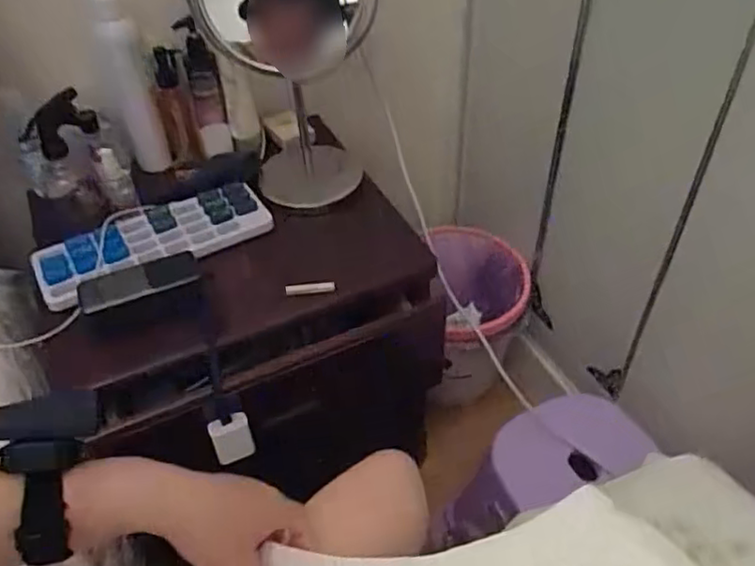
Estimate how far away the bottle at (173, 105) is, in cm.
86.5
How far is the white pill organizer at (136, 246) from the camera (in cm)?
82.0
